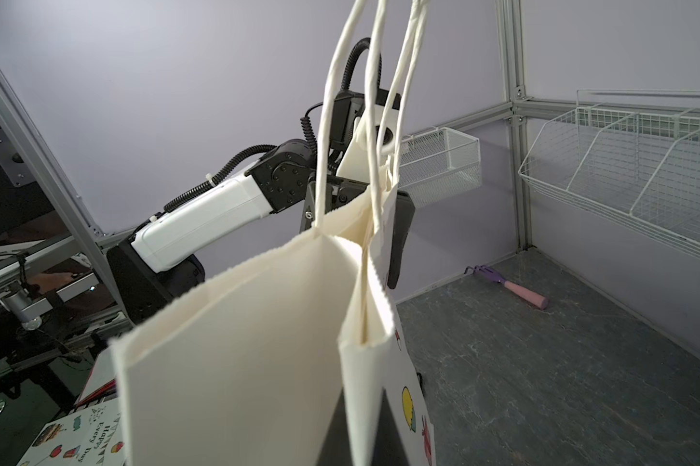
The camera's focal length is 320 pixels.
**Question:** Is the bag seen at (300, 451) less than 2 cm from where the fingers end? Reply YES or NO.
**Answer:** NO

